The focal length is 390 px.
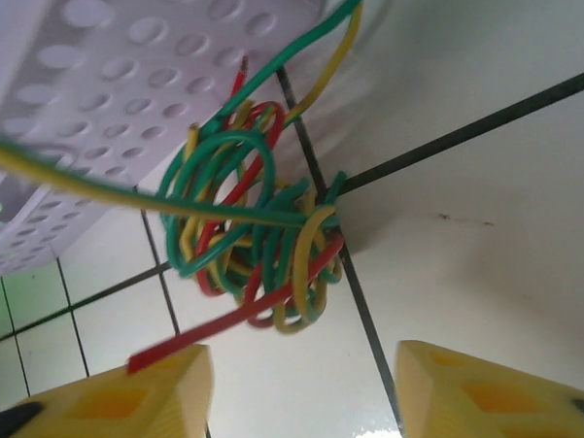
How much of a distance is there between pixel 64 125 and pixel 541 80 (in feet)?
0.438

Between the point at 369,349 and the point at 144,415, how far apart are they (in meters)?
0.084

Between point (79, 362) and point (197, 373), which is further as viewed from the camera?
point (79, 362)

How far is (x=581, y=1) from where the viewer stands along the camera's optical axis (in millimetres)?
89

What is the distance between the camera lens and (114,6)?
0.275 feet

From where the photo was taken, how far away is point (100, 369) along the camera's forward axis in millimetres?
228

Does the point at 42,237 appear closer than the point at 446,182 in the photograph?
No

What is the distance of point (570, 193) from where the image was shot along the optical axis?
0.305 feet

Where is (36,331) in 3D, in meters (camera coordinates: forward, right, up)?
(0.276, -0.185, -0.081)

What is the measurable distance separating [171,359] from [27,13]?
0.075 metres

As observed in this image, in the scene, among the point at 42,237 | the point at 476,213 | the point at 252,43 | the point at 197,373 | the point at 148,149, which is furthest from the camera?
the point at 42,237

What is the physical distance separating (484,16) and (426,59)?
0.017 m

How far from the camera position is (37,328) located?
0.275 metres

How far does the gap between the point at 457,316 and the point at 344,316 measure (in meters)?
0.037

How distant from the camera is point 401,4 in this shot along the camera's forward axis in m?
0.112

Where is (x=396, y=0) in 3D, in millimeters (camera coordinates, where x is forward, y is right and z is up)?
(113, 31, 65)

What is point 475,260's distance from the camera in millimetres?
107

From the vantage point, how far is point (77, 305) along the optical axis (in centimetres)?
23.8

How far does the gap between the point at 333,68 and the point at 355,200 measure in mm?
43

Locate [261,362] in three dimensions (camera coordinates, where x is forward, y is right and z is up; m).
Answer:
(0.155, -0.012, -0.058)

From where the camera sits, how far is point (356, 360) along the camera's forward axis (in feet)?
0.429

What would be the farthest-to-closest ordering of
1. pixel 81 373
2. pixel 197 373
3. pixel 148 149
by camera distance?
pixel 81 373, pixel 148 149, pixel 197 373

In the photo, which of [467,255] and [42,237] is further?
[42,237]
